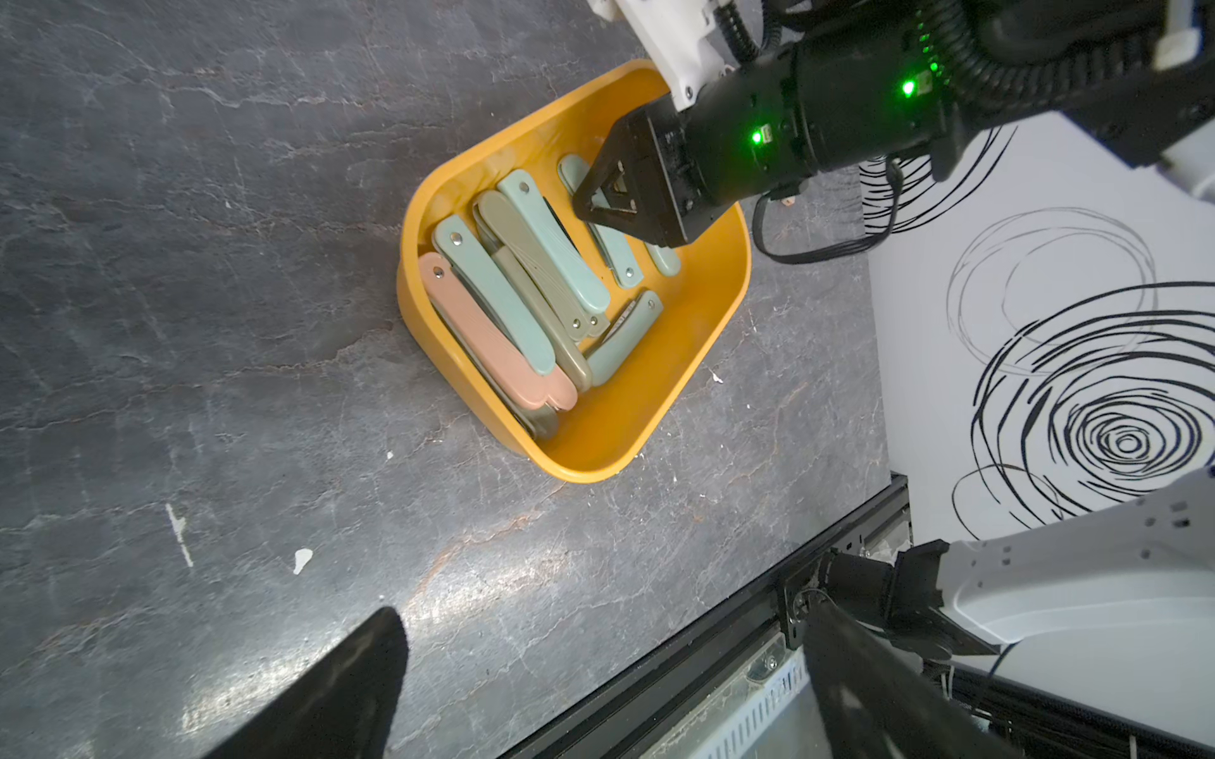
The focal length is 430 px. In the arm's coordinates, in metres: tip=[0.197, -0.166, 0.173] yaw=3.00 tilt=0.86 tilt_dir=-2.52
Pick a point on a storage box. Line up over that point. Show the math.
Storage box: pixel (694, 341)
Going straight down, the gripper lands at: (397, 509)
Offset right in the picture ≈ 0.165 m
Offset up in the picture ≈ 0.093 m
Picture right, in the arm's axes = (cos(yaw), sin(yaw)) = (cos(3.00), sin(3.00)) = (-0.990, 0.141)
Picture up, in the arm's axes = (-sin(yaw), cos(yaw)) = (-0.141, -0.990)
Move = offset right × picture right + offset up × picture up = 0.165 × (-0.990, 0.141) + 0.093 × (-0.141, -0.990) = (-0.176, -0.069) m
Target = tip + move = (0.197, -0.166) + (-0.176, -0.069) = (0.021, -0.235) m
Distance to move = √((-0.176)² + (-0.069)²) = 0.189 m
Lined up before moving (within 0.02 m)? 0.189 ≥ 0.02, so no
